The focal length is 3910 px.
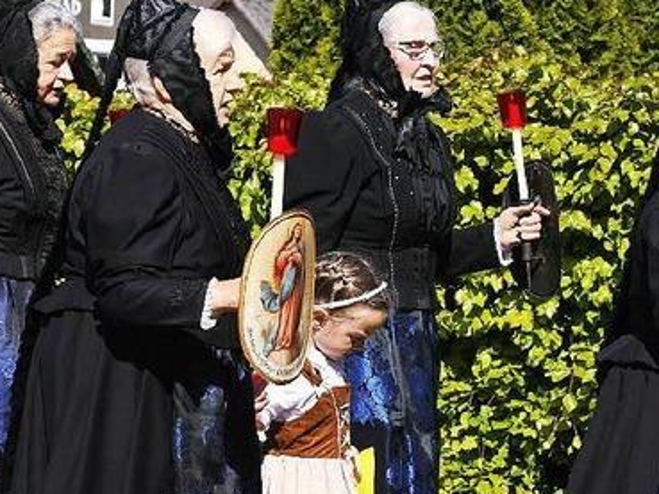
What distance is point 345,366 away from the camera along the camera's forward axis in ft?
35.3

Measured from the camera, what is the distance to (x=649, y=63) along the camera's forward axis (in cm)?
2415

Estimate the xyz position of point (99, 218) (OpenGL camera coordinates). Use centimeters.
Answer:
(-49, 6, -838)

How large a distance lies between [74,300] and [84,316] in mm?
54

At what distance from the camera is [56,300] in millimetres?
8690

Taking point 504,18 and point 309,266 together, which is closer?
point 309,266

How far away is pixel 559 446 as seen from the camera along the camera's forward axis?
15.3 m

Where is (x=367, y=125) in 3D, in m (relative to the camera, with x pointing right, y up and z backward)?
(0.10, 0.34, -10.91)

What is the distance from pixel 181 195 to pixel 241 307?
627mm

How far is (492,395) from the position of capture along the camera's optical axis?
15.2 m

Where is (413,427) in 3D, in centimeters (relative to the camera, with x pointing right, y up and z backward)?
(23, -50, -1086)

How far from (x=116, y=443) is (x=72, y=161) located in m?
7.50

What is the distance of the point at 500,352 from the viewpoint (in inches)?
596

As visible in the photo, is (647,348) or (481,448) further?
(481,448)

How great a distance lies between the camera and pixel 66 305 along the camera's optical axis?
28.3 ft

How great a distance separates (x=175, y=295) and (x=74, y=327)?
19.6 inches

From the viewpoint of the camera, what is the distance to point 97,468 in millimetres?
8443

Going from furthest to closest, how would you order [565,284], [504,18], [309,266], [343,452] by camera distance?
[504,18]
[565,284]
[343,452]
[309,266]

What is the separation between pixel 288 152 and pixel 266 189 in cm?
655

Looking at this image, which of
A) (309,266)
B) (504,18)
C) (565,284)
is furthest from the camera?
(504,18)

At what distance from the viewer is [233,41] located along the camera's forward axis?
28.8 ft

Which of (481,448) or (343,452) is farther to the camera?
(481,448)

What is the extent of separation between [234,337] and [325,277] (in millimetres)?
1393
